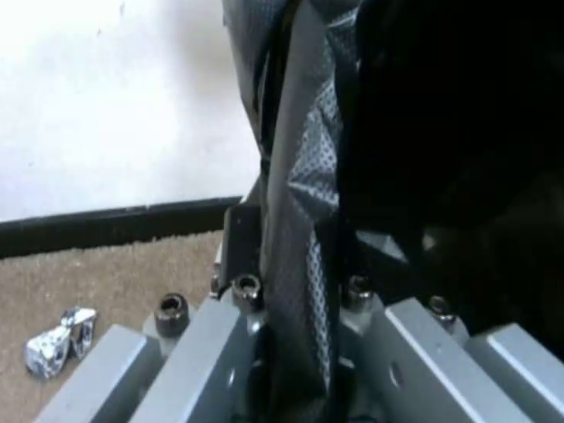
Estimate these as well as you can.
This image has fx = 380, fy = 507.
**Please report the distance between the lens and the surface at x=17, y=407. (in inches) Just the number.**
17.2

**Are the camera and the surface at x=187, y=99 less than 8 inches apart?**
no

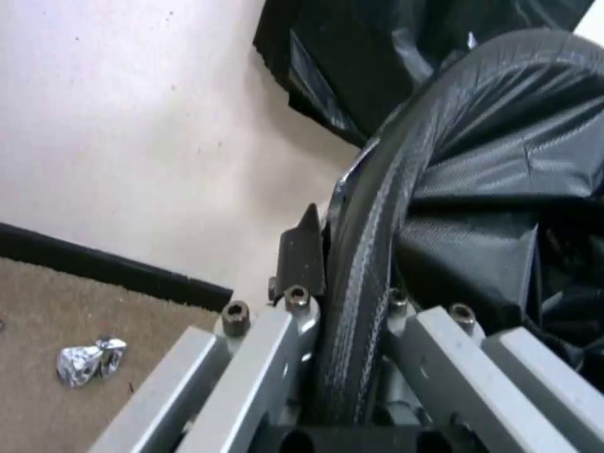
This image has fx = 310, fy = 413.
**Please report the distance between the lens and the surface at x=343, y=340. (in inches) Just the number.**
3.8

**Are the camera and the surface at x=187, y=210 less than 13 inches apart?**
no

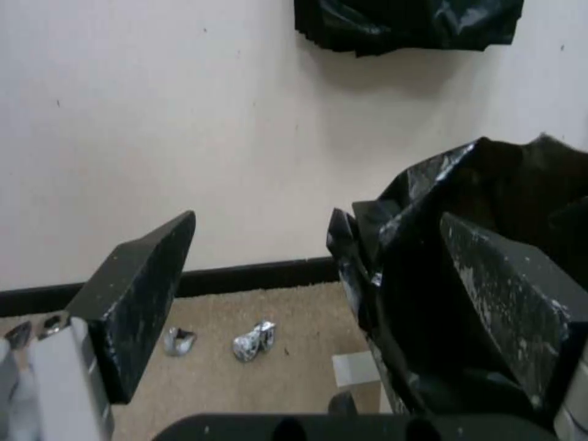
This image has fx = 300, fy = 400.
**Please report the distance between the lens and the surface at x=97, y=154. (in inches) Just the number.**
22.1

**Are the camera and the surface at x=570, y=103 less than 50 inches apart?**
yes

